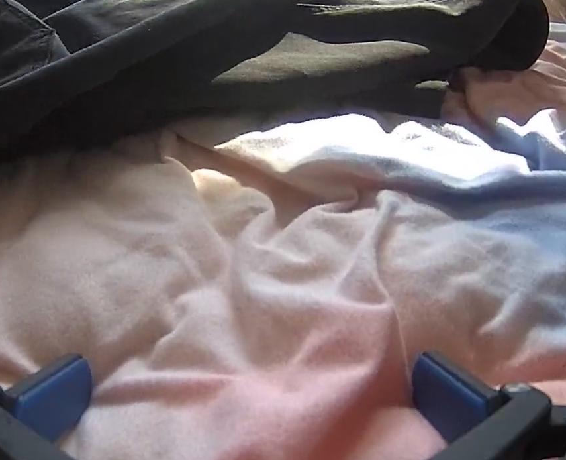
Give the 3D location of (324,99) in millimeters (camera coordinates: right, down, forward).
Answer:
(26, -82, 304)

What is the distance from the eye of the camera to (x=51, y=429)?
9.9 cm

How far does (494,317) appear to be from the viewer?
6.12 inches

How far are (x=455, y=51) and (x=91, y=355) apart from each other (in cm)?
31.1

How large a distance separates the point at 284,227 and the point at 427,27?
0.651ft

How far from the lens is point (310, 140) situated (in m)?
0.268

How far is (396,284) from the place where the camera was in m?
0.171

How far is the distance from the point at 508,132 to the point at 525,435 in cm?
25.2

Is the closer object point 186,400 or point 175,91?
point 186,400

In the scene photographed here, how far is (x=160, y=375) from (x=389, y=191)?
0.458 feet

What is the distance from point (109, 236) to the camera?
0.196m

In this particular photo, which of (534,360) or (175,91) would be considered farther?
(175,91)

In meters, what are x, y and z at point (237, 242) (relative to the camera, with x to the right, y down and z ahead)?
(-0.019, 0.005, 0.204)

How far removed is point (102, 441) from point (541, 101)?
37.5 centimetres

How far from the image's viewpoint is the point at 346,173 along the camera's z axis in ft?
0.786

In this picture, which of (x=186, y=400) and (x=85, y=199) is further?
(x=85, y=199)

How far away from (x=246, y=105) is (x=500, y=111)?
0.579 ft

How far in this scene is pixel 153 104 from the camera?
0.277 m

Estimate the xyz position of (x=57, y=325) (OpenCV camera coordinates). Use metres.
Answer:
(-0.076, 0.032, 0.153)

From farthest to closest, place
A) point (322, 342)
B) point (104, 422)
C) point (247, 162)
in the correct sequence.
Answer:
point (247, 162) > point (322, 342) > point (104, 422)

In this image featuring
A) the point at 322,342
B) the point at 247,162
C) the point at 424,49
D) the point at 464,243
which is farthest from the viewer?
the point at 424,49

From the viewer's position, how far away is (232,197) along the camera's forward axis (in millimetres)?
240

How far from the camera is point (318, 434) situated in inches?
4.72
